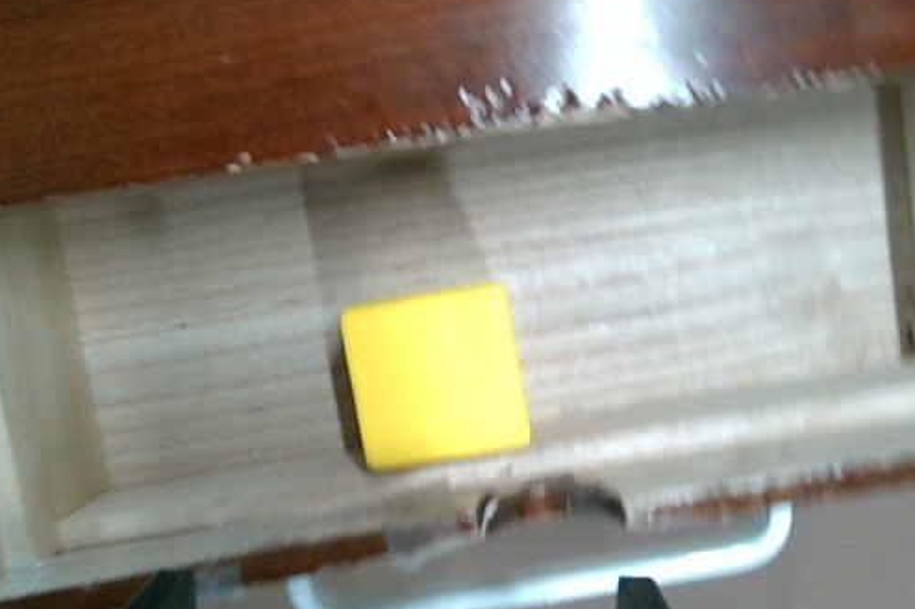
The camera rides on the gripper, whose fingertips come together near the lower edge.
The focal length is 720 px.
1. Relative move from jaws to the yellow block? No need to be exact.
Looks like 3 millimeters to the right, 47 millimeters up and 52 millimeters forward.
